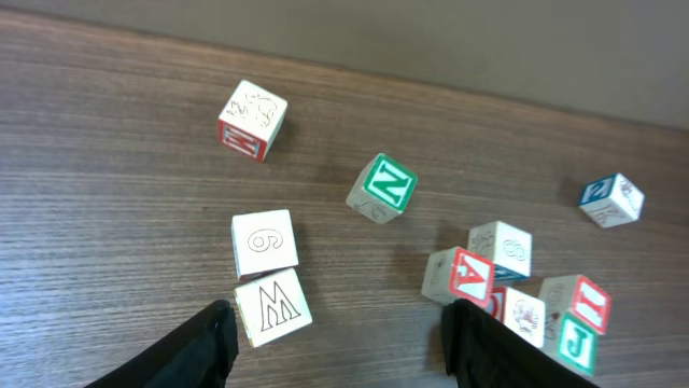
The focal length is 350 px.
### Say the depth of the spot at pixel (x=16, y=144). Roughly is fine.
roughly 7 inches

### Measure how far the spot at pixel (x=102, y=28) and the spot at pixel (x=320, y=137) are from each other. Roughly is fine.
roughly 6 inches

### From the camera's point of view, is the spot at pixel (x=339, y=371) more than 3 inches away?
yes

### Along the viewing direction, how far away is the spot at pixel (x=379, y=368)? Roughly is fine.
roughly 8 inches

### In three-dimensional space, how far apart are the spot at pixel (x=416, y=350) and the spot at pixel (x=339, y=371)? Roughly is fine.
roughly 2 inches

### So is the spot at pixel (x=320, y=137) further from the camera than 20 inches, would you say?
no

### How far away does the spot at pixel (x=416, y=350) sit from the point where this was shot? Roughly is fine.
roughly 9 inches

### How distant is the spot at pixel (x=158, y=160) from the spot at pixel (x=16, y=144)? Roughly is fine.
roughly 3 inches

